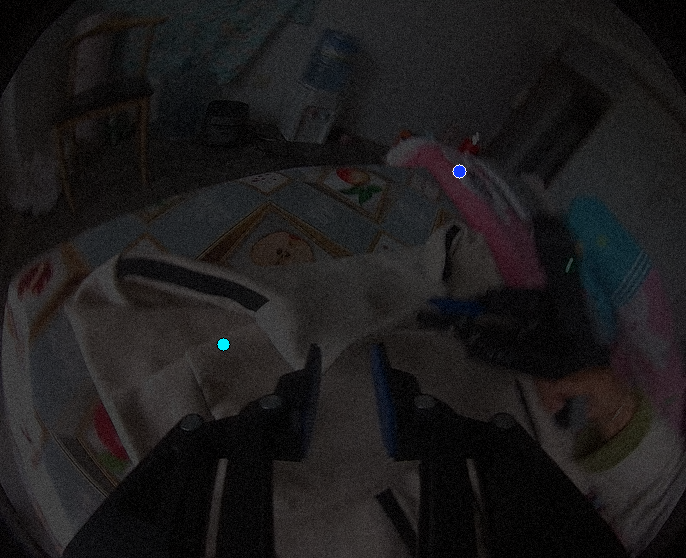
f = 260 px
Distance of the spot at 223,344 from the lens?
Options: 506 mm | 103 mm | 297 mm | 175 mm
175 mm

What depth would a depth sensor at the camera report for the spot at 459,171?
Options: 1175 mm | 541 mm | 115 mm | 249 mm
541 mm

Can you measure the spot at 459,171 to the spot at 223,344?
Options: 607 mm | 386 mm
607 mm

